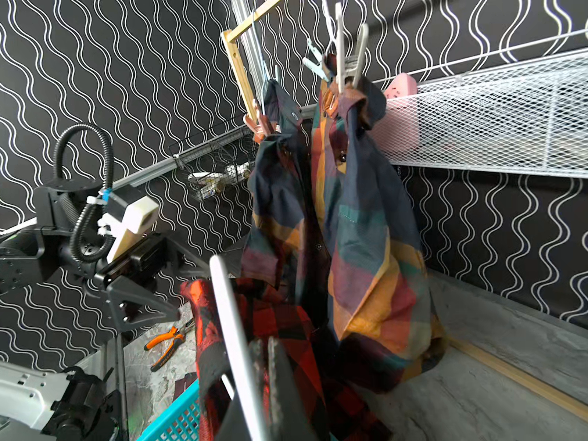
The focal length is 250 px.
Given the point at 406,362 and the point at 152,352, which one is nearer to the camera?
the point at 406,362

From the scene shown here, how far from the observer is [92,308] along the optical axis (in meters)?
0.66

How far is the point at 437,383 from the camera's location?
0.44 meters

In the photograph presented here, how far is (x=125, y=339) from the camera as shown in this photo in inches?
27.89

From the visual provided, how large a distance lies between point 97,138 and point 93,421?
57.5 cm

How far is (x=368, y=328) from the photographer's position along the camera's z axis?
0.27 metres

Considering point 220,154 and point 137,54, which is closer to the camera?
point 137,54

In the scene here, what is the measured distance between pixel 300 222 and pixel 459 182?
34.6 cm

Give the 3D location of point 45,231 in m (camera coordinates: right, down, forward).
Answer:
(-0.323, 0.014, 0.289)

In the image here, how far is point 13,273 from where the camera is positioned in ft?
0.91

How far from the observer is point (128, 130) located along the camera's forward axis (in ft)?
2.01

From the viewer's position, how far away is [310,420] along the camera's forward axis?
0.06 m

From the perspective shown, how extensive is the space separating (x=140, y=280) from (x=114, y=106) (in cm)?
51.6

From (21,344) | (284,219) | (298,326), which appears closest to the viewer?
(298,326)

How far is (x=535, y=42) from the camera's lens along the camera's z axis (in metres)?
0.37

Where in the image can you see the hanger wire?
(232,324)

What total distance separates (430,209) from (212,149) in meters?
0.61

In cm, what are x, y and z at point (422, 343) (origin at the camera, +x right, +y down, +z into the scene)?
(14.1, 12.7, 29.1)
